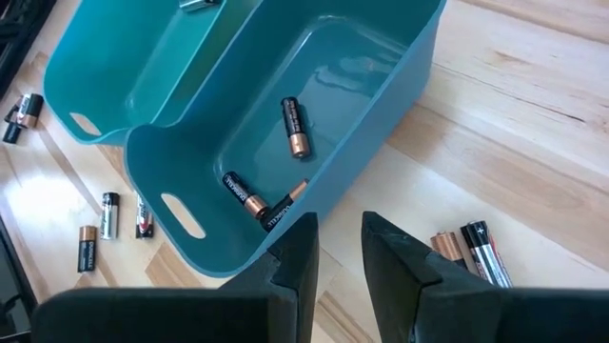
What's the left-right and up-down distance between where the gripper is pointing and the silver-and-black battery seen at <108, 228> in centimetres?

left 21.7, down 10.9

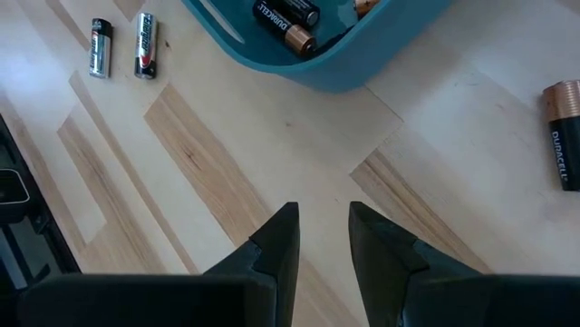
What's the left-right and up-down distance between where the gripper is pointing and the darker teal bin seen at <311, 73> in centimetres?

left 0.3, up 4.9

